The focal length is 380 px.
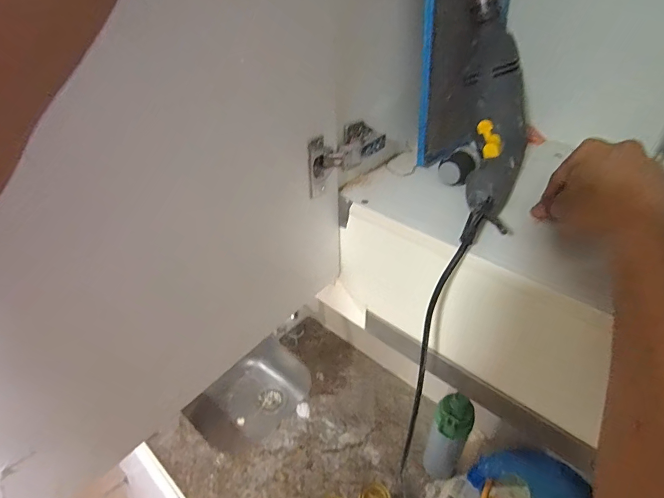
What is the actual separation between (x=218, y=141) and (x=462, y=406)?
27.71 inches

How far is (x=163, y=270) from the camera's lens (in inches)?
13.55

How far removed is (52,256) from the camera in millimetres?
259

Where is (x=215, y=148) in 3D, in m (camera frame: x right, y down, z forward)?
(-0.101, -0.087, 0.333)

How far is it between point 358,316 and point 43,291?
359 millimetres

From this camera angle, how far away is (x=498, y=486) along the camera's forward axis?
83.8 cm

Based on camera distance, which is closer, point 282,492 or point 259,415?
point 282,492

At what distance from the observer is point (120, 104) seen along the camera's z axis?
24.8cm

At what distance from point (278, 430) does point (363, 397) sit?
25.7cm

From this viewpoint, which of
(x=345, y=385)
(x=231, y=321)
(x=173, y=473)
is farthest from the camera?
(x=345, y=385)

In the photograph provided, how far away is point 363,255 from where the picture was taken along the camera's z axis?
469 millimetres

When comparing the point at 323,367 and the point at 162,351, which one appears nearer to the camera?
the point at 162,351

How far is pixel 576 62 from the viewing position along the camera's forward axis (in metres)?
0.666

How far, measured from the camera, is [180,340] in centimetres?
36.9

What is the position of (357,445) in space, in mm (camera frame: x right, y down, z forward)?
(68, 519, 1015)

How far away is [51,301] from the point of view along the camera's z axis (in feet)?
0.892

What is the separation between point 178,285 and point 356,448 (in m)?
0.840

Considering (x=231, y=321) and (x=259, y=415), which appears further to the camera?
(x=259, y=415)

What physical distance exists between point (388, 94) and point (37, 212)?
1.209ft

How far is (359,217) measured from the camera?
17.43 inches

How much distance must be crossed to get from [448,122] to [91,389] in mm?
458

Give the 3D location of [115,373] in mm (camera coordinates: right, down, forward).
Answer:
(-185, 106, 328)

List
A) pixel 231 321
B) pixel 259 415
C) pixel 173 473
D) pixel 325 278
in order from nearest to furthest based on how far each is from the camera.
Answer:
pixel 231 321 < pixel 325 278 < pixel 173 473 < pixel 259 415
